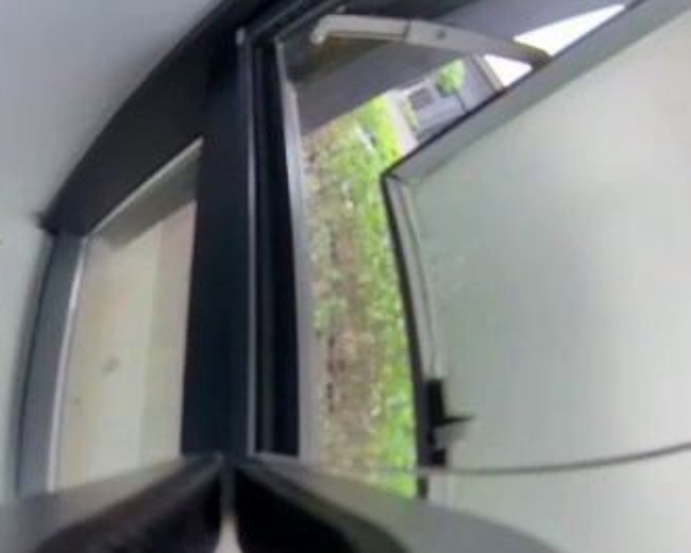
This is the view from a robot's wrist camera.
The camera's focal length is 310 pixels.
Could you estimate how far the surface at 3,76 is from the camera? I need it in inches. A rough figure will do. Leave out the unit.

10

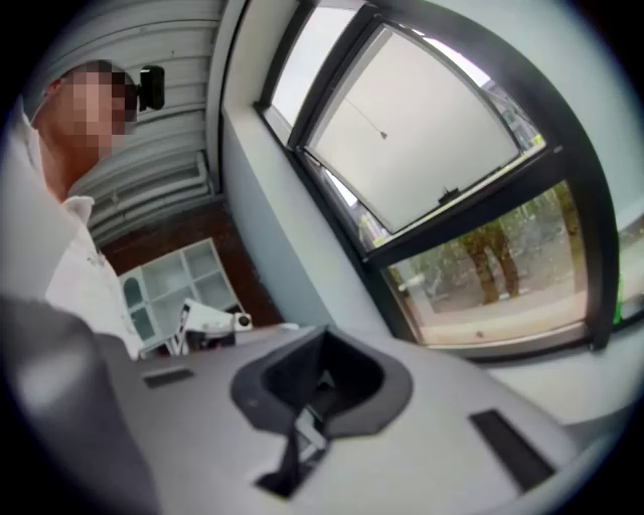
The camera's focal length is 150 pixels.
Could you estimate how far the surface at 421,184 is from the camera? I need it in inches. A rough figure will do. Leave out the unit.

26

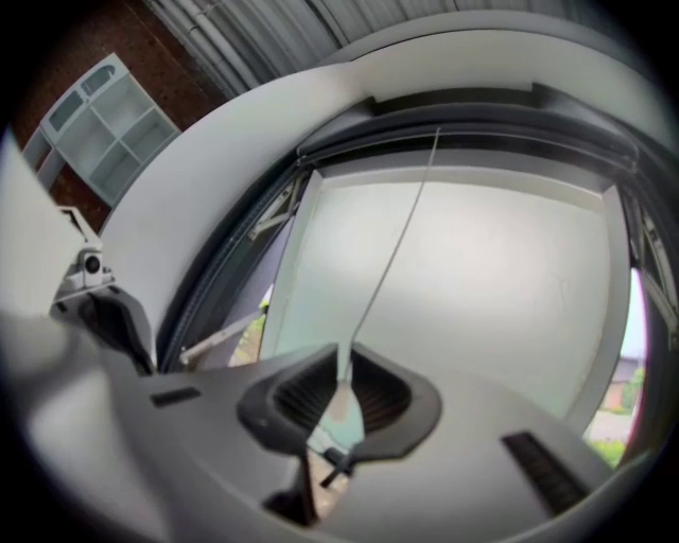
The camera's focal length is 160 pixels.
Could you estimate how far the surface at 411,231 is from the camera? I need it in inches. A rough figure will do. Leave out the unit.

12

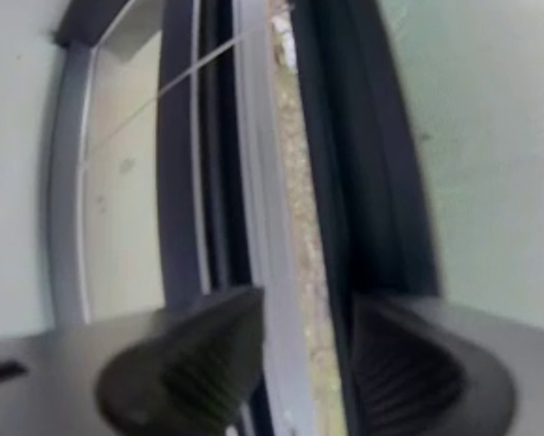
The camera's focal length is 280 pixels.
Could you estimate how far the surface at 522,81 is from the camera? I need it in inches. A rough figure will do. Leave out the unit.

9

